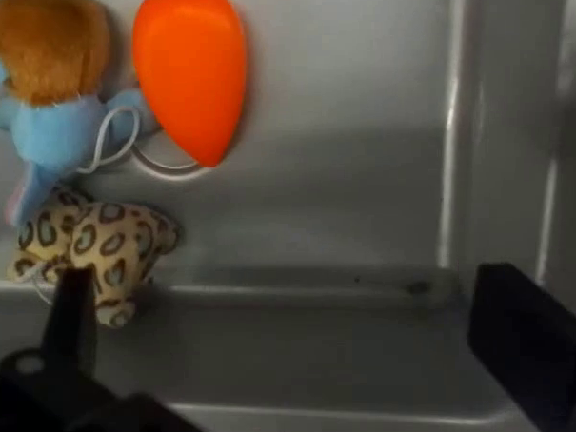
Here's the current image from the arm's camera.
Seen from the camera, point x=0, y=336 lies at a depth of 10.8 in.
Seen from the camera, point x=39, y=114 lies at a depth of 9.2 in.
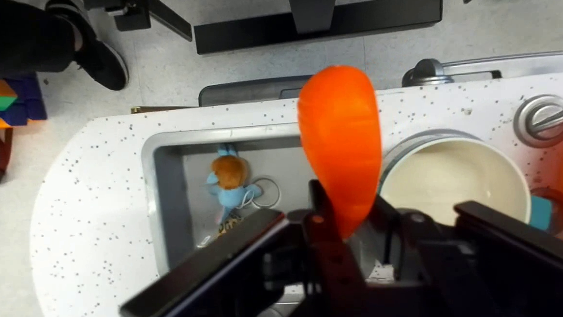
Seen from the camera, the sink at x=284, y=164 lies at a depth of 17.7 in.
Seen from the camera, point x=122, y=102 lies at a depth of 39.3 in.
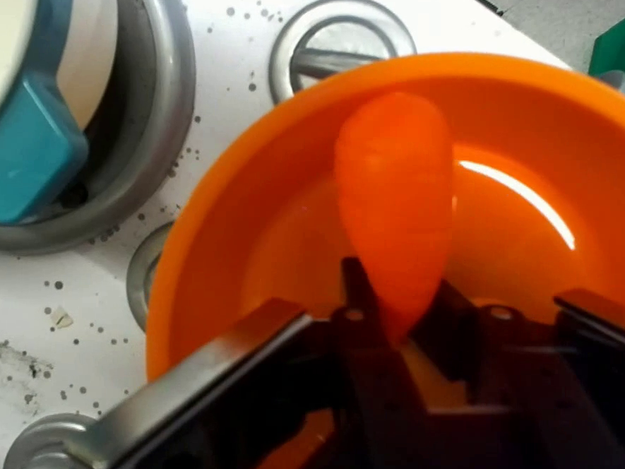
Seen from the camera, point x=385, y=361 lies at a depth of 3.9 in.
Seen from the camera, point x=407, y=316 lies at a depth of 5.8 in.
